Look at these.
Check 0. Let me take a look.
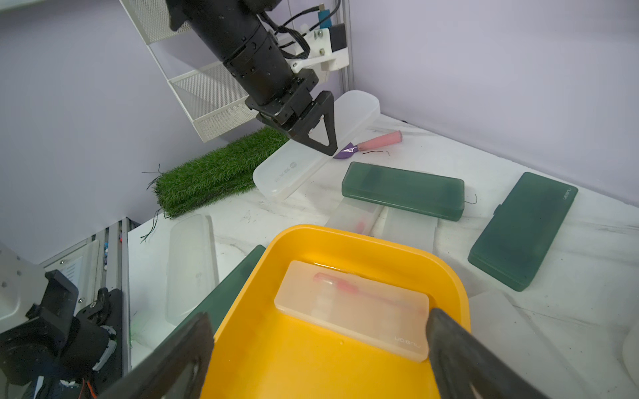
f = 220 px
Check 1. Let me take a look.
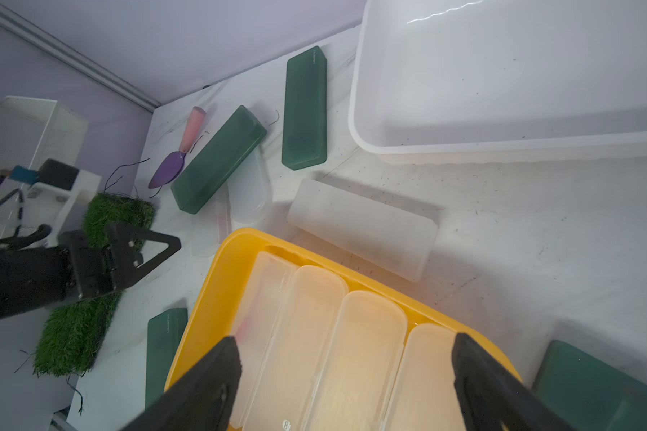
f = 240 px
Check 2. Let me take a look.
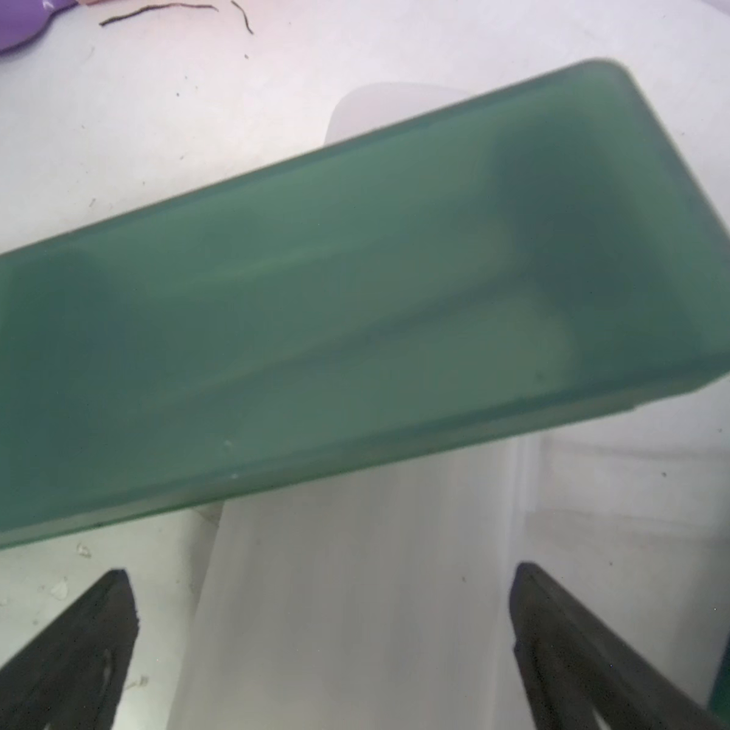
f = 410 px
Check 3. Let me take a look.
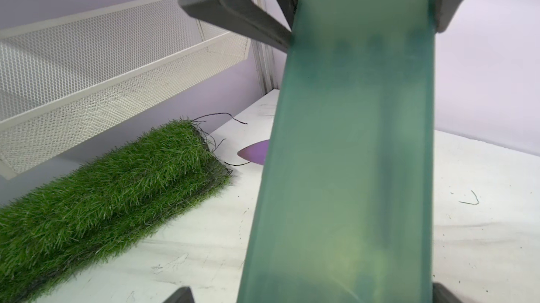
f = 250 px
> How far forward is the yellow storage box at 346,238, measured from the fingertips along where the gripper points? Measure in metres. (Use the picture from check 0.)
0.191 m
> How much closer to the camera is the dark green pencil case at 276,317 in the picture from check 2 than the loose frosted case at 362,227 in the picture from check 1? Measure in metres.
0.204 m
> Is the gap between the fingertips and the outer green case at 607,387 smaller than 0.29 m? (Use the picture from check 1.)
Yes
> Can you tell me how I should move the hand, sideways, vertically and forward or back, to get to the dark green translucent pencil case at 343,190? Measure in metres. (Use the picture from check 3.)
0.013 m right / 0.035 m up / 0.017 m forward
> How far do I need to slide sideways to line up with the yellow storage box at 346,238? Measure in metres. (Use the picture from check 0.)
0.041 m right
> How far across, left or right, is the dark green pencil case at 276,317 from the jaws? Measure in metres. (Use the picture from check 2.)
0.009 m left
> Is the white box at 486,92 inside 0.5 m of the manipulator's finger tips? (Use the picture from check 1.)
Yes
